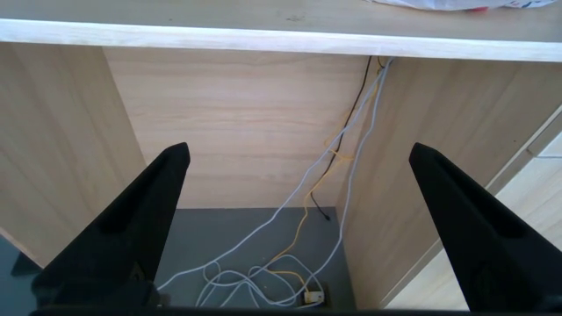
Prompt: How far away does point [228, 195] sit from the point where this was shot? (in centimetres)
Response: Roughly 117.5 cm from the viewpoint.

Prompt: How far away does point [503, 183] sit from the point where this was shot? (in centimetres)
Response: Roughly 44.7 cm from the viewpoint.

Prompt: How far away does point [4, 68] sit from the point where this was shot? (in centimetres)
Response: Roughly 45.8 cm from the viewpoint.

